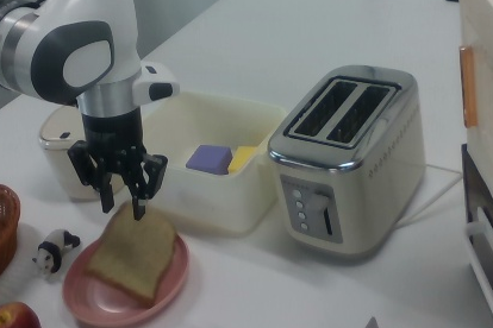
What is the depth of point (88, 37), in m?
0.787
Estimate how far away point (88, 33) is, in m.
0.789
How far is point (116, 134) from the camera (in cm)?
90.8
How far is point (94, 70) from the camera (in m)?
0.803
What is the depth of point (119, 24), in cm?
83.7
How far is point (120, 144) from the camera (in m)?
0.917
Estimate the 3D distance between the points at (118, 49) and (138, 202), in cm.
24.1
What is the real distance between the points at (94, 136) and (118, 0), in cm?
18.6
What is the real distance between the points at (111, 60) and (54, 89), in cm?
7.9
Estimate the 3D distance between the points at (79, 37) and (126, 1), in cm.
8.9
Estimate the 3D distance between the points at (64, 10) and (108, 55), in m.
0.071
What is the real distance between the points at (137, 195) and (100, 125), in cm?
12.5
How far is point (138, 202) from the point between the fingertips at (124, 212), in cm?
4.2
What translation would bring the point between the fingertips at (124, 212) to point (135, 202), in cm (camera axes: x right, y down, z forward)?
1.9, -1.8, -3.3
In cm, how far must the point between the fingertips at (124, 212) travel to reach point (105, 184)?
4.9
